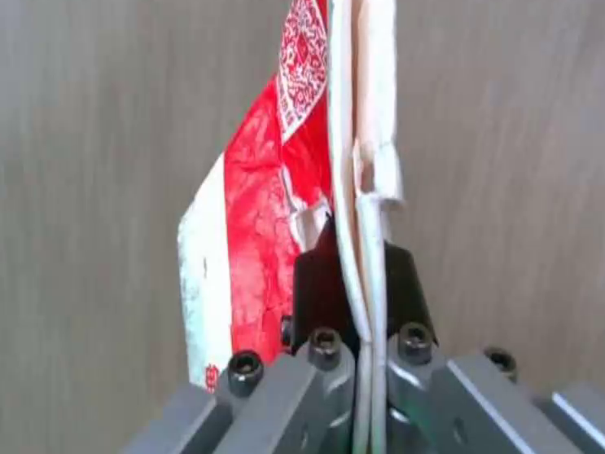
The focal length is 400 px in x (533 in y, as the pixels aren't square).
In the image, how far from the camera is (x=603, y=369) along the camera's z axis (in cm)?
18.1

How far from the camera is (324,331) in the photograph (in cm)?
9.5

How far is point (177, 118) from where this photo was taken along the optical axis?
0.23 meters

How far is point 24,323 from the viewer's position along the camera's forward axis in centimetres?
19.9

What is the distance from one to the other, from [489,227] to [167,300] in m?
0.17

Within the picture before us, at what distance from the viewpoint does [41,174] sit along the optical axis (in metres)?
0.22

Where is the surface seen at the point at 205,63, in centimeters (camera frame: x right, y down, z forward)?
(-5.6, -7.1, 23.3)

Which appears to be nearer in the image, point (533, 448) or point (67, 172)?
point (533, 448)

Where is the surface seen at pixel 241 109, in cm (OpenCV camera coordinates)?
(-3.4, -4.9, 22.4)

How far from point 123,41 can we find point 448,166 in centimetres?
19.5

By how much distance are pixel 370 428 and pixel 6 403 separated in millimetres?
186

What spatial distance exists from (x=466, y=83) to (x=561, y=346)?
0.11m

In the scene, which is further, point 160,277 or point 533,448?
point 160,277

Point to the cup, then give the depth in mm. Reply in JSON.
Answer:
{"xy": [281, 196], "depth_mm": 143}

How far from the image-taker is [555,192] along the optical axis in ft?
0.67

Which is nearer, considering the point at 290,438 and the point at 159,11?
the point at 290,438

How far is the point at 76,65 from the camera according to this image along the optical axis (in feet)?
0.78

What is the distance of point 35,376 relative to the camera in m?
0.19
